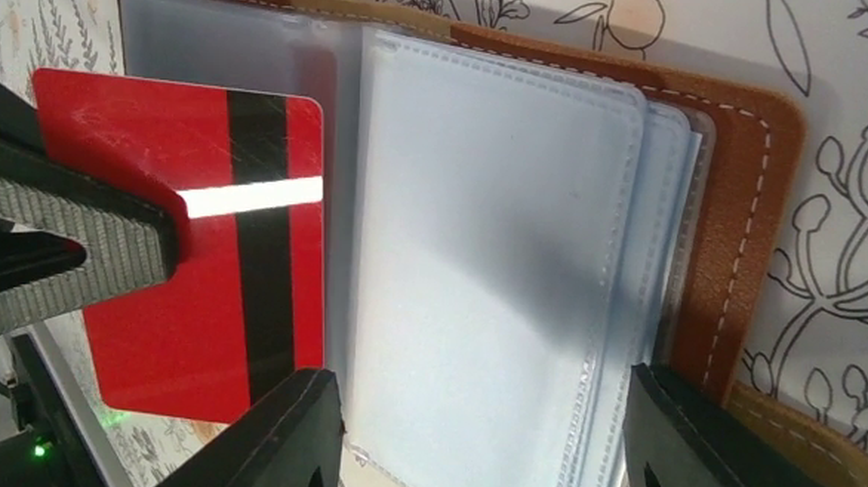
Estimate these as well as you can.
Left of the end effector or right of it, where's the red card located at [211, 150]?
=> left
Along the gripper's pointing direction, how far is the fingertip plane from the red card located at [211, 150]? [cm] A rough figure will do. Digits only.
=> 4
State the up/down offset of the wallet located at [495, 221] from the gripper's pointing line in the gripper's frame. [cm] A rough figure will do. Digits only. Count up as positive.
=> 2
Along the approach direction, how far is the wallet located at [495, 221] past the fingertips? [cm] A rough figure will do. Digits only.
=> 2
